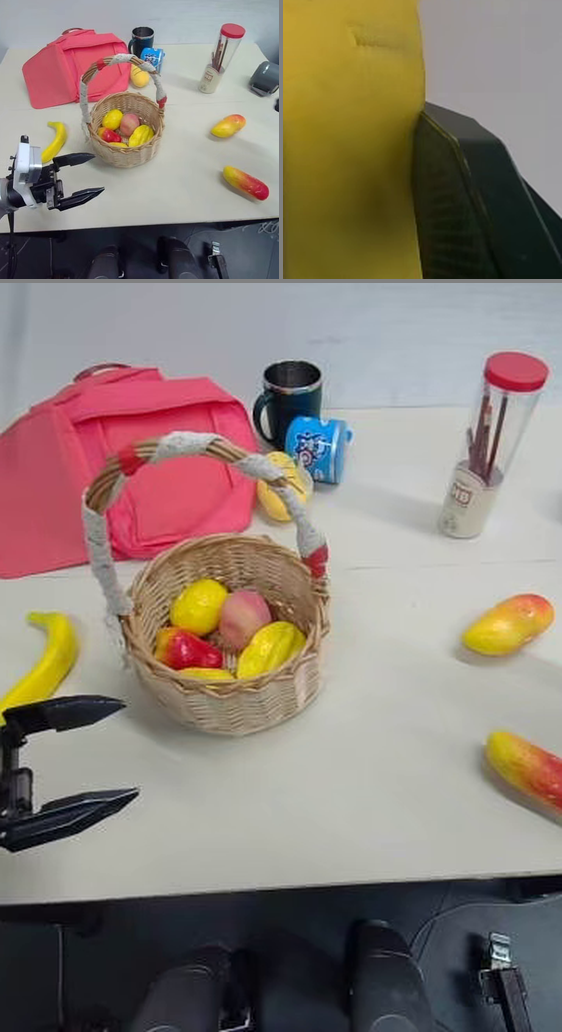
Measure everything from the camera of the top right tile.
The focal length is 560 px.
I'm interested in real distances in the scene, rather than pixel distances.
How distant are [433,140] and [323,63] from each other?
0.066 feet

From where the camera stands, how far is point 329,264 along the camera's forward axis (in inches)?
3.73

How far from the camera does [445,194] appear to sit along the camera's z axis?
7.8 centimetres

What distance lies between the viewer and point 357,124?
0.089 m

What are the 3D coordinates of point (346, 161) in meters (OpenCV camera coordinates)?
(-0.012, 0.004, 0.089)

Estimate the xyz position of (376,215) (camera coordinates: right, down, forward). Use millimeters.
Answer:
(-8, 12, 94)

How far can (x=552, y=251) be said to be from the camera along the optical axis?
6.7cm

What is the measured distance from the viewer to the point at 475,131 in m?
0.083

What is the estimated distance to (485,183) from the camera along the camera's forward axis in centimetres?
7.1

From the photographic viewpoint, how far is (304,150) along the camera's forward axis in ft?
0.284

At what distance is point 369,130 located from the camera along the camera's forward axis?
90 mm

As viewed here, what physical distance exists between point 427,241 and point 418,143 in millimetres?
15

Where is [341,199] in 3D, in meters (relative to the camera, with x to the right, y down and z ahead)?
(-0.013, 0.010, 0.091)

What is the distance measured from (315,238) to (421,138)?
0.024m

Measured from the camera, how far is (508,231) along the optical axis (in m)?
0.067

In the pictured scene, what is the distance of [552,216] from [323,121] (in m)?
0.036
